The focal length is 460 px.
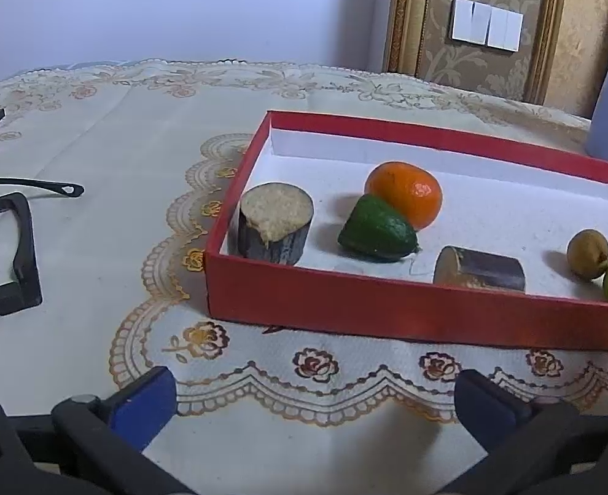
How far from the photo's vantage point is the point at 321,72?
586mm

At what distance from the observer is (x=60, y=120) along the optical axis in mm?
394

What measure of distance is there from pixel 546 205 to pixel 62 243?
1.059 feet

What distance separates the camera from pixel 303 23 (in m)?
0.85

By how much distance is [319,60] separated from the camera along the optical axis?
89.7cm

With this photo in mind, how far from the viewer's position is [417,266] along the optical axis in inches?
8.98

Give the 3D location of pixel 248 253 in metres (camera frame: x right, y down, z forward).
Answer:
(-0.025, 0.003, 0.207)

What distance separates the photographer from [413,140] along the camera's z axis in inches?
12.72

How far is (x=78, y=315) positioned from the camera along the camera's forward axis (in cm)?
18.3

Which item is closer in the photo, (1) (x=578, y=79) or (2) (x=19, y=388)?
(2) (x=19, y=388)

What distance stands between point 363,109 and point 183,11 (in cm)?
55.1

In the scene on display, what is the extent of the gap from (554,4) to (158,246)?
3.233 feet

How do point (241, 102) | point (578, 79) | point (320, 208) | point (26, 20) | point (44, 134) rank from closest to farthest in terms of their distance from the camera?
point (320, 208)
point (44, 134)
point (241, 102)
point (26, 20)
point (578, 79)

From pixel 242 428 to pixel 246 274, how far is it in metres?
0.06

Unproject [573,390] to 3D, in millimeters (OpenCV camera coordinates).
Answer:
(117, 61, 167)

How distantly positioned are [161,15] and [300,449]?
2.880 feet

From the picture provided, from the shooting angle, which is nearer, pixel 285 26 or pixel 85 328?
pixel 85 328

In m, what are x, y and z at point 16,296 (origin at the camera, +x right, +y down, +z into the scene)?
(-0.130, 0.021, 0.178)

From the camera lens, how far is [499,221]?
0.914 ft

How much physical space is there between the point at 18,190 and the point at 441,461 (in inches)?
11.88

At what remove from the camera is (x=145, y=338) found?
0.574 ft

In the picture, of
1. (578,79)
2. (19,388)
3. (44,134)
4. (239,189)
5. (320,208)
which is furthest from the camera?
(578,79)

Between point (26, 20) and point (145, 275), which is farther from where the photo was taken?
point (26, 20)
